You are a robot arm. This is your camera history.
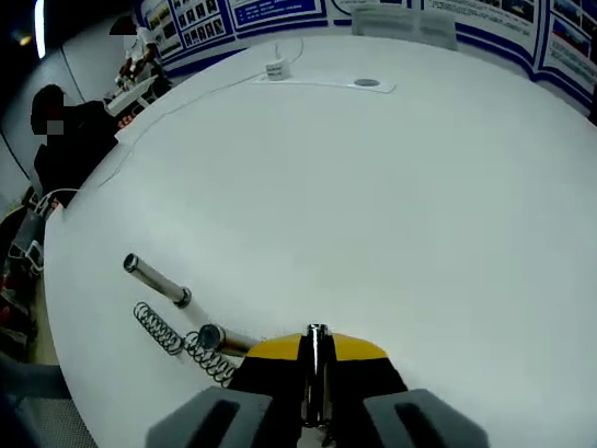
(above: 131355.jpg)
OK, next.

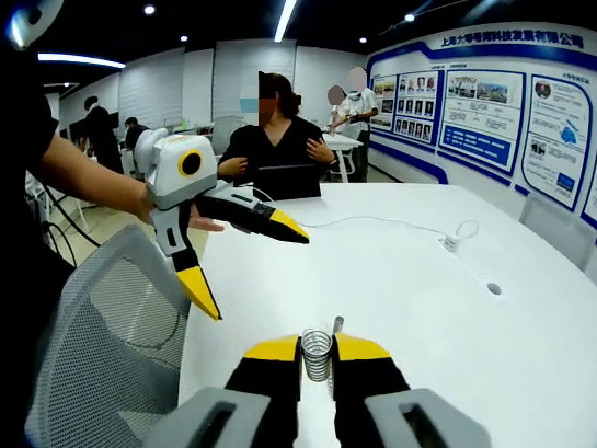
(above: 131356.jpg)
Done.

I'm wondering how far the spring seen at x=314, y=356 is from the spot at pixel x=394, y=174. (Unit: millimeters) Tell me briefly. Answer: I get 4022 mm.
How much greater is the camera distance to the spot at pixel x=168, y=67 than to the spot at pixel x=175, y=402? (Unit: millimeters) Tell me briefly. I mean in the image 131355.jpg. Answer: 2860 mm farther.
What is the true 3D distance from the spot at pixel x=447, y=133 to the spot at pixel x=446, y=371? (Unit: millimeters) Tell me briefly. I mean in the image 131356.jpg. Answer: Approximately 2917 mm.
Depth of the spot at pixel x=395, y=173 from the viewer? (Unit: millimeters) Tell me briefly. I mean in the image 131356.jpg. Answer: Approximately 3631 mm.
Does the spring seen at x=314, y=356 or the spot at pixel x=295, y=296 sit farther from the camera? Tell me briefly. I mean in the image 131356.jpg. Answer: The spot at pixel x=295, y=296 is further away.
